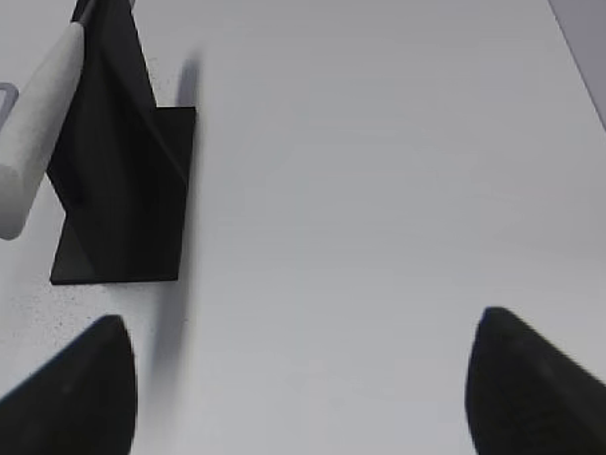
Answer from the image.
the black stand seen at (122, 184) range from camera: 39 centimeters
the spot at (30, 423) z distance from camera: 8 centimeters
